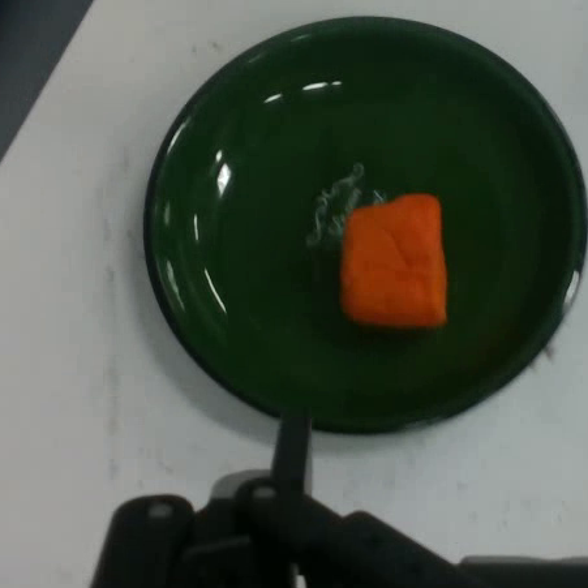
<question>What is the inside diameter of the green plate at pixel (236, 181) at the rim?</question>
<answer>8.4 inches.</answer>
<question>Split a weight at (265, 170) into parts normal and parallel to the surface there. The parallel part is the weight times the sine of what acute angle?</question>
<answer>5°.</answer>
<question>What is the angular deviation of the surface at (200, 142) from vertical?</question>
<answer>44°.</answer>
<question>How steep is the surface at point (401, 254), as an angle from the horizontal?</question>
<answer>16°.</answer>
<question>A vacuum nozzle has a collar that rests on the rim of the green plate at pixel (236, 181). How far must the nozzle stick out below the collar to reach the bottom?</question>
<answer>1.1 inches.</answer>
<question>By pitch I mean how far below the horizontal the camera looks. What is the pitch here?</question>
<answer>71°.</answer>
